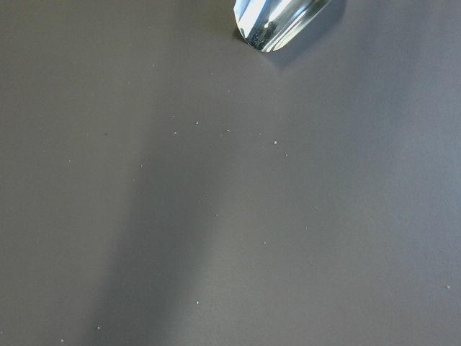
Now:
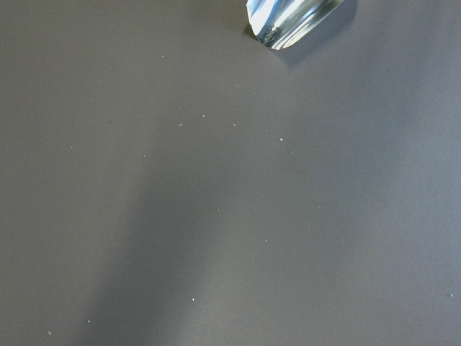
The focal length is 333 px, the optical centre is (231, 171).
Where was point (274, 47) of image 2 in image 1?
[264, 49]
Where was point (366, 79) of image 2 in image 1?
[358, 77]
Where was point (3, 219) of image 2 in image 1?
[8, 234]
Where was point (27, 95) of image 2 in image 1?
[21, 110]
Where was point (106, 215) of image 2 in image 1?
[107, 225]
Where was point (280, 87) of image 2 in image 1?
[272, 90]
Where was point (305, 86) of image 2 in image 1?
[296, 88]
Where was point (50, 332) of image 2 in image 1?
[62, 340]
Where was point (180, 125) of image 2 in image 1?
[174, 133]
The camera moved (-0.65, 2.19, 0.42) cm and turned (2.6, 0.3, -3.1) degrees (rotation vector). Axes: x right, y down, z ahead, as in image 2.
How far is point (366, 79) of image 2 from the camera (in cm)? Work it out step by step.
In image 1: (358, 77)
Lens distortion: small
Without the rotation = (358, 77) rotated by (-2.6, -0.3, 3.1) degrees = (359, 100)
Shift in y = 100 - 79 = 21 px
Pixels from centre = 100 - 171 = -71 px
Depth = (focal length × move down - pixels from centre × move ahead) / shift = (333 × 2.19 - (-71) × 0.42) / 21 = (729.27 - (-29.82)) / 21 = 759.09 / 21 = 36.1 cm
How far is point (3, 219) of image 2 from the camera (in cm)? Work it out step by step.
In image 1: (8, 234)
Lens distortion: small
Without the rotation = (8, 234) rotated by (-2.6, -0.3, 3.1) degrees = (0, 238)
Shift in y = 238 - 219 = 19 px
Pixels from centre = 238 - 171 = 67 px
Depth = (focal length × move down - pixels from centre × move ahead) / shift = (333 × 2.19 - 67 × 0.42) / 19 = (729.27 - 28.14) / 19 = 701.13 / 19 = 36.9 cm
